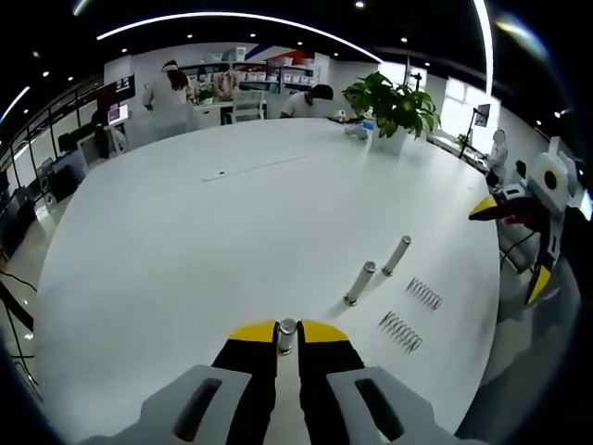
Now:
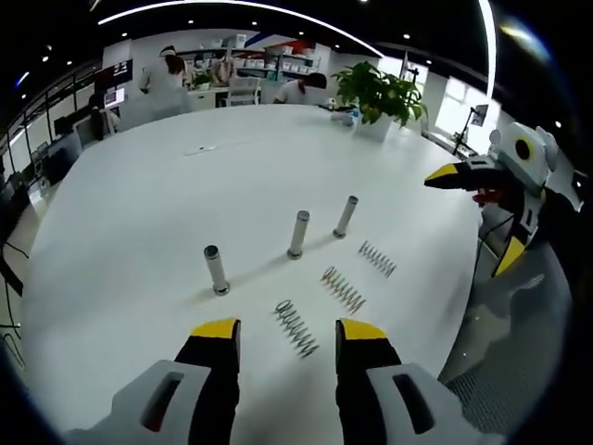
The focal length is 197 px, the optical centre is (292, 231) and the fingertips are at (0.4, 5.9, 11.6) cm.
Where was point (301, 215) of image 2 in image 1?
[369, 267]
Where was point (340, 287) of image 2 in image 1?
[397, 330]
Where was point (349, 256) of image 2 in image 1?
[400, 295]
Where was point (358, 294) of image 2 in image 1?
[414, 334]
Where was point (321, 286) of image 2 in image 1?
[380, 331]
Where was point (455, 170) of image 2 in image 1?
[494, 202]
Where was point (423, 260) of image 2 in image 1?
[460, 286]
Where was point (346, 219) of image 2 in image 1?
[396, 258]
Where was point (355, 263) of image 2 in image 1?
[406, 302]
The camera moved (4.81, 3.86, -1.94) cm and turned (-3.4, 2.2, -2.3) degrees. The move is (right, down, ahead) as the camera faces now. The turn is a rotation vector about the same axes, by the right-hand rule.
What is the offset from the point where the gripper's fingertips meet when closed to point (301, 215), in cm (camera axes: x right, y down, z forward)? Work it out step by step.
Same point in image 1: (369, 267)
Lens distortion: small
Corrected for the turn = (369, 267) rotated by (3.4, -2.2, 2.3) degrees = (359, 257)
Disparity in x = 359 - 301 = 58 px
Pixels from centre = 359 - 292 = 67 px
Depth = (focal length × move right - pixels from centre × move ahead) / disparity = (197 × 4.81 - 67 × (-1.94)) / 58 = (947.57 - (-129.98)) / 58 = 1077.55 / 58 = 18.6 cm
Right of the camera = (x - centre x) × depth / focal length = (301 - 292) × 18.6 / 197 = 0.8 cm
Down from the camera = (y - centre y) × depth / focal length = (215 - 231) × 18.6 / 197 = -1.5 cm
Offset = (right, down, depth) - fingertips = (0.8, -1.5, 18.6) - (0.4, 5.9, 11.6) = (0.4, -7.4, 7.0) cm
Would the fingertips close on that exact spot? no
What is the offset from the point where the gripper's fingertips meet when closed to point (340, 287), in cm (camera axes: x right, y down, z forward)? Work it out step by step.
Same point in image 1: (397, 330)
Lens distortion: too large to triangulate
Estimated depth ≈ 19.4 cm
Right of the camera ≈ 5.0 cm
Down from the camera ≈ 5.9 cm
Offset = (right, down, depth) - fingertips = (5.0, 5.9, 19.4) - (0.4, 5.9, 11.6) = (4.6, 0.0, 7.8) cm
Would the fingertips close on that exact spot? no
